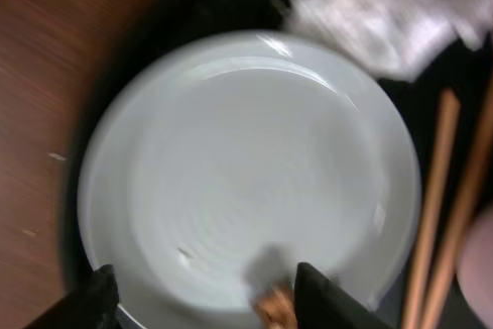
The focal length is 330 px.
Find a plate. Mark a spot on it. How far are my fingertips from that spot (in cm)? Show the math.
Where the fingertips would meet: at (205, 281), depth ≈ 9.5 cm
Plate: at (249, 178), depth ≈ 19.5 cm
Forward = object depth - fingertip depth = 19.5 - 9.5 = 10.0 cm
Right of the fingertips ≈ 2.5 cm
Down from the fingertips ≈ -2.6 cm
Total distance = sqrt(forward^2 + right^2 + down^2) = sqrt(10.0^2 + 2.5^2 + (-2.6)^2) = 10.6 cm
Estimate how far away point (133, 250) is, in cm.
19.3
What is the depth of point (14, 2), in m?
0.170
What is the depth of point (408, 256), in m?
0.219
